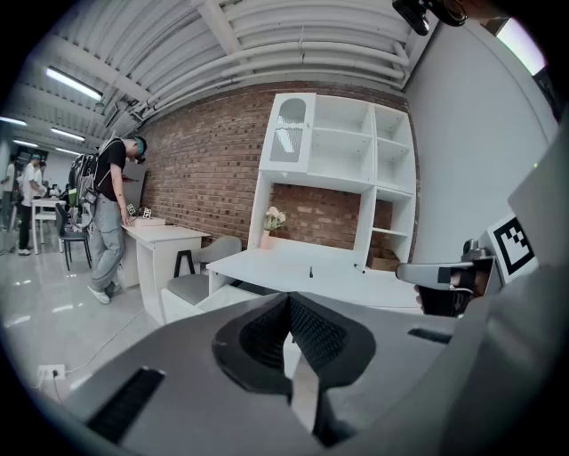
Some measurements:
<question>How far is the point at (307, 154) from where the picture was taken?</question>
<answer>73.4 cm</answer>
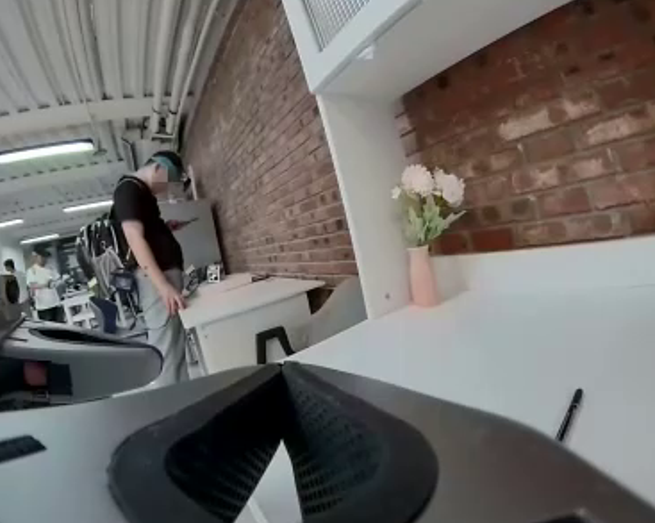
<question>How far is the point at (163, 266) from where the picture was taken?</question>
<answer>126.0 cm</answer>
